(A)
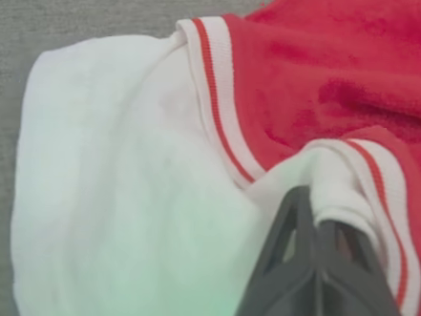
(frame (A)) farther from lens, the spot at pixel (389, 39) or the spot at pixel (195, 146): spot at pixel (389, 39)
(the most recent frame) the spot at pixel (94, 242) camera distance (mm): 136
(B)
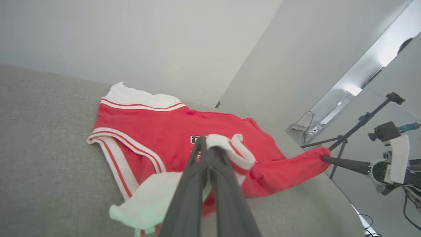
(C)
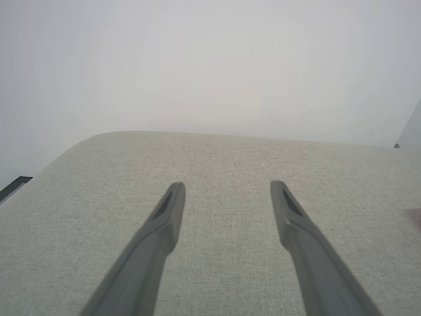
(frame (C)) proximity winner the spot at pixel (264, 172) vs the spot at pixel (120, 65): spot at pixel (264, 172)
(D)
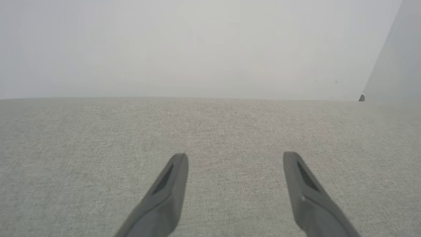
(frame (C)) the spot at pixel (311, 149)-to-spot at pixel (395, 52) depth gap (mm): 126
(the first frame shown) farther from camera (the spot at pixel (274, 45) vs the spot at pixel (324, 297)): spot at pixel (274, 45)
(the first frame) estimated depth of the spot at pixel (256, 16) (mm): 201
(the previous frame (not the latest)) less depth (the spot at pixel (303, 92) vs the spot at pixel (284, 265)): spot at pixel (284, 265)
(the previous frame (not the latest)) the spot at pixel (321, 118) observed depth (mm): 647
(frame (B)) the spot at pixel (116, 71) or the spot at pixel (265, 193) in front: spot at pixel (265, 193)
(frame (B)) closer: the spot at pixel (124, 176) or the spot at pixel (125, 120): spot at pixel (124, 176)
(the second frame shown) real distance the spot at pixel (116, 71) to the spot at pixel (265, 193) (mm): 541
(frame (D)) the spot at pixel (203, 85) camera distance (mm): 608
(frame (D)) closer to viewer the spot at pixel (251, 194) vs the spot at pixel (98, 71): spot at pixel (251, 194)
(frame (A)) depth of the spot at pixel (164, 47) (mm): 167
